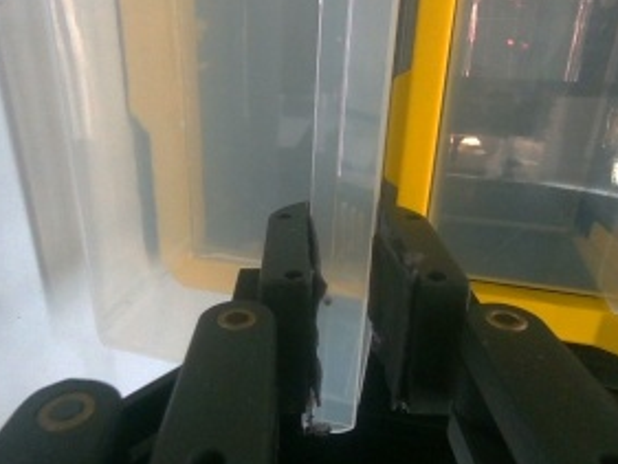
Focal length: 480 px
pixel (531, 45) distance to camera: 163 millimetres
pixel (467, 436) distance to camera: 69 millimetres
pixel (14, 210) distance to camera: 140 millimetres
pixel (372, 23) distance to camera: 79 millimetres
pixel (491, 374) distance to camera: 62 millimetres
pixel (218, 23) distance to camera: 172 millimetres
